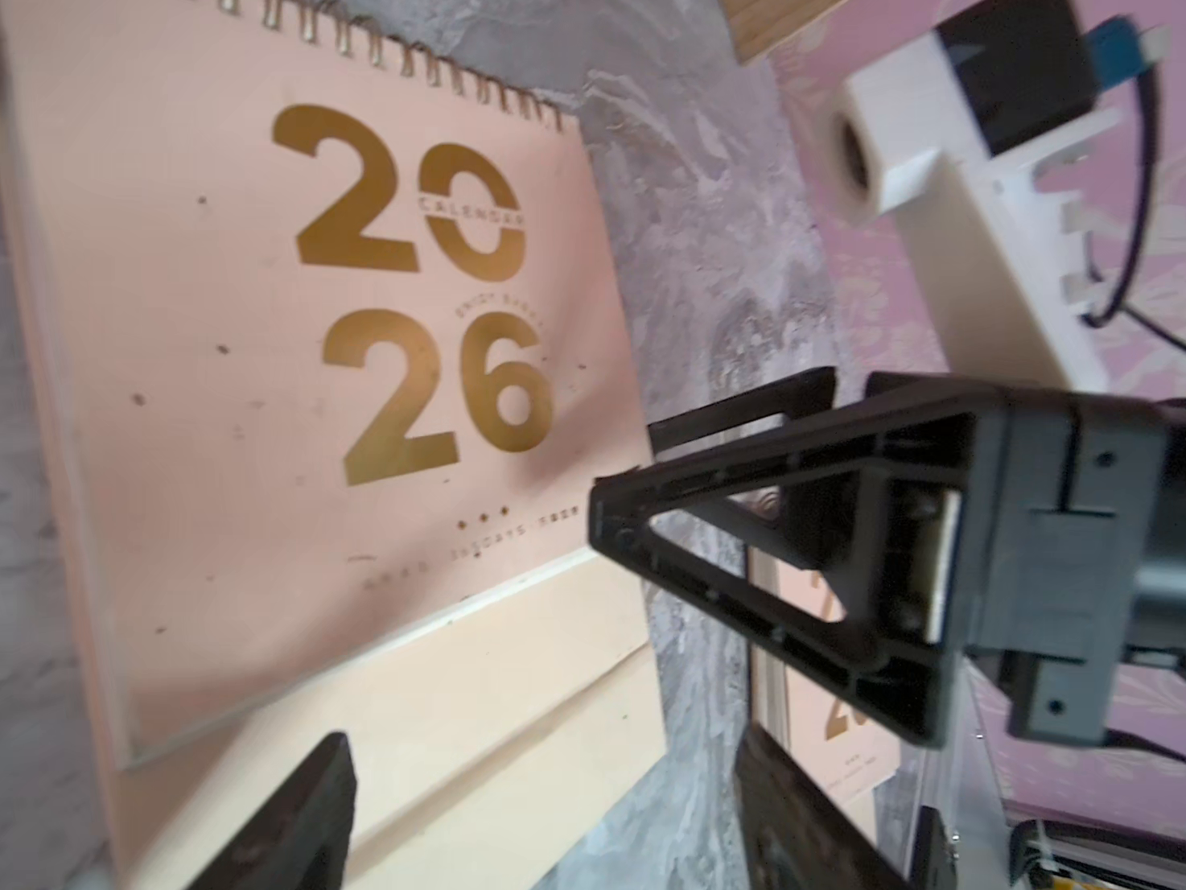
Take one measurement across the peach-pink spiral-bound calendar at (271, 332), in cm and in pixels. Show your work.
Physical size ≈ 15.0 cm
Endpoints: (34, 374), (613, 274)
Size in pixels = √((613 - 34)² + (374 - 274)²) = 588 px
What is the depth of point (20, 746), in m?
0.087
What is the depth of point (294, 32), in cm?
12.1
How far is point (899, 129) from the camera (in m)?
0.123
